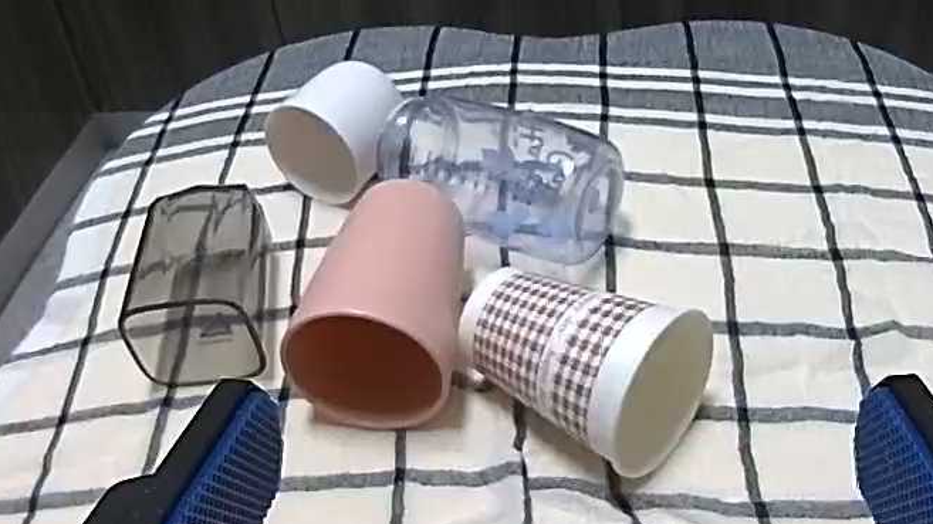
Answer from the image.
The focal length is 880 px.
After a horizontal flip of the image, would the checked paper cup at (612, 369) sit on the right side of the white cup at (328, 125)?
1. yes
2. no
2.

If the image were flipped so that up becomes down, which side of the checked paper cup at (612, 369) would the pink cup at (368, 350) be on, left or right?
1. right
2. left
2.

